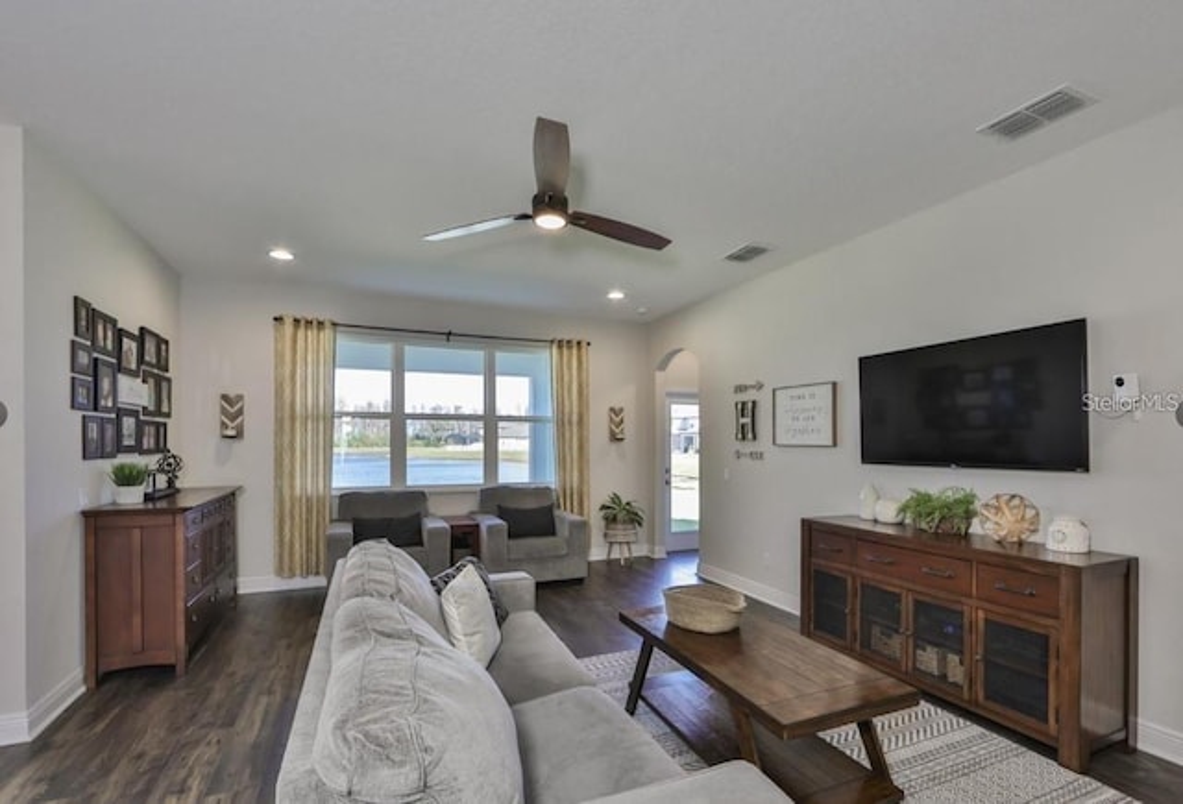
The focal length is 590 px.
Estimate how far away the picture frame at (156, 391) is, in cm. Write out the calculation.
Opposite edges: (155, 371), (155, 416)
Real size ≈ 34.3 cm
Size in the image = 416 − 371 = 45 px
Depth = focal length × real size / size in the image = 590 × 34.3 / 45 = 449.7 cm
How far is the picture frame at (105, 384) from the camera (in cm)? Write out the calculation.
Opposite edges: (104, 357), (104, 412)
Real size ≈ 33.2 cm
Size in the image = 412 − 357 = 55 px
Depth = focal length × real size / size in the image = 590 × 33.2 / 55 = 356.1 cm
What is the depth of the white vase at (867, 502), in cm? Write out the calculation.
Opposite edges: (870, 483), (866, 520)
Real size ≈ 24.5 cm
Size in the image = √((870 − 866)² + (520 − 483)²) = 37 px
Depth = focal length × real size / size in the image = 590 × 24.5 / 37 = 390.7 cm
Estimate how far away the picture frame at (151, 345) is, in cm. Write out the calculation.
Opposite edges: (150, 329), (153, 368)
Real size ≈ 29.7 cm
Size in the image = √((153 − 150)² + (368 − 329)²) = 39 px
Depth = focal length × real size / size in the image = 590 × 29.7 / 39 = 449.3 cm
